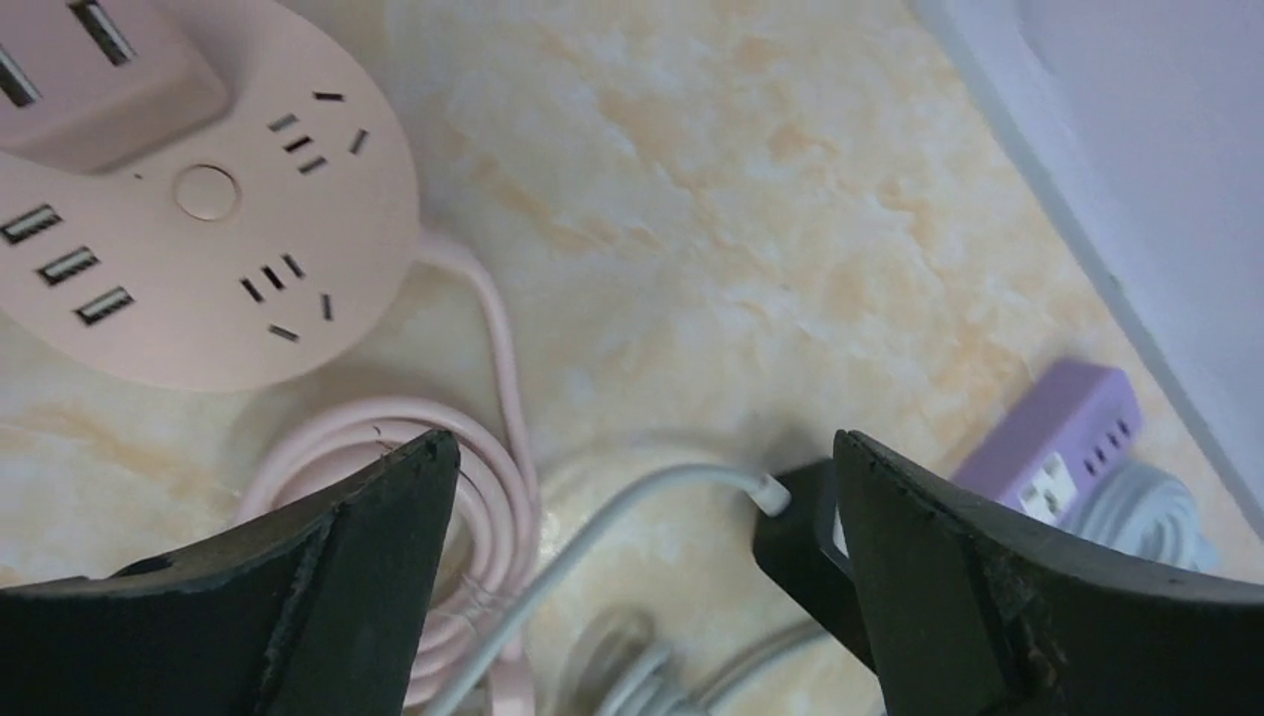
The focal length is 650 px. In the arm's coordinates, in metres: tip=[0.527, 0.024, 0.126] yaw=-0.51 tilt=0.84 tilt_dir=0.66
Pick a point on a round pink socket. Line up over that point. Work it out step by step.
Round pink socket: at (196, 282)
Where the gripper would land: (532, 381)
Error right in the image ≈ -0.100 m
Error up in the image ≈ 0.036 m
Image right, in the arm's axes = (cos(yaw), sin(yaw)) = (cos(-0.51), sin(-0.51)) = (0.873, -0.488)
Image up, in the arm's axes = (-sin(yaw), cos(yaw)) = (0.488, 0.873)
Move = error right * image right + error up * image up = -0.100 * (0.873, -0.488) + 0.036 * (0.488, 0.873) = (-0.070, 0.080) m
New position = tip + move = (0.527, 0.024) + (-0.070, 0.080) = (0.457, 0.104) m
Distance to move = sqrt((-0.070)^2 + 0.080^2) = 0.106 m
Lined up to begin with (within 0.02 m)? 0.106 >= 0.02, so no
